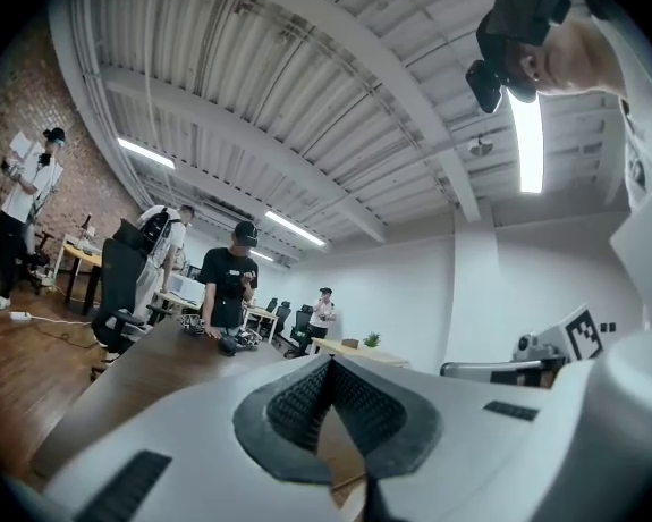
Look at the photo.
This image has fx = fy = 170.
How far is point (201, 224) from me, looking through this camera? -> Roughly 4.61 meters
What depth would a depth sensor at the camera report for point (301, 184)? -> Roughly 2.25 meters
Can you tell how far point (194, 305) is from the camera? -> Roughly 1.69 meters
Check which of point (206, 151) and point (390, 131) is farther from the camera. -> Point (206, 151)
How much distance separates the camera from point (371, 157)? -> Roughly 1.91 meters
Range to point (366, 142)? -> Roughly 1.75 meters
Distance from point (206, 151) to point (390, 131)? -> Roughly 2.80 meters
